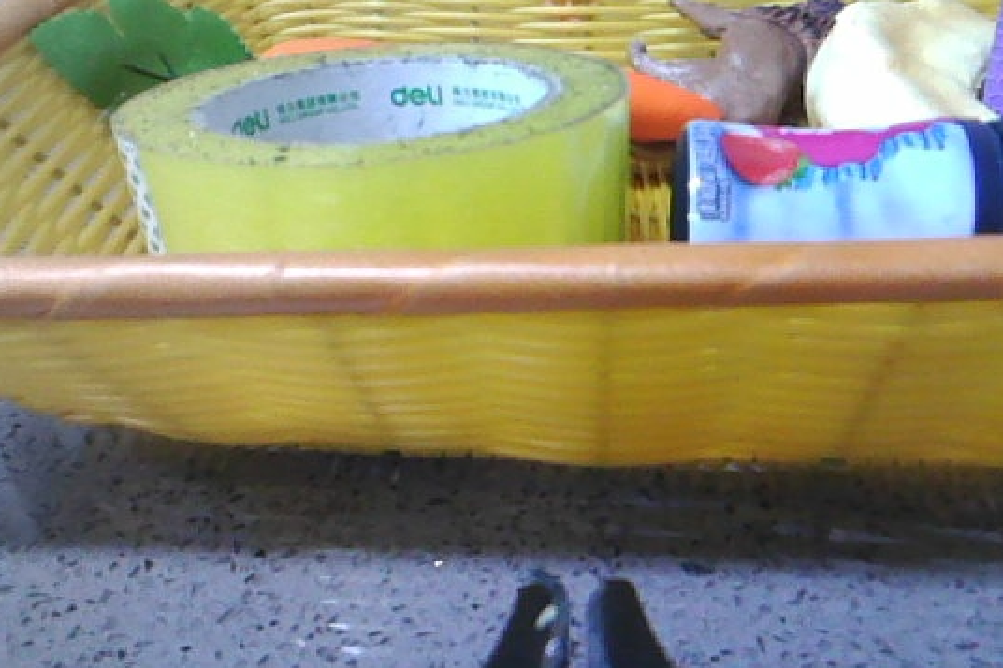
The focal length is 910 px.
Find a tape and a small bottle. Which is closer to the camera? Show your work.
Tape: at (461, 145), depth: about 17.0 cm
Small bottle: at (923, 178), depth: about 19.8 cm
Depths: 17.0 < 19.8
Answer: tape
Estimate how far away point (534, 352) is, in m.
0.144
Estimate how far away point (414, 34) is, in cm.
35.8
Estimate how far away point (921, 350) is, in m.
0.139
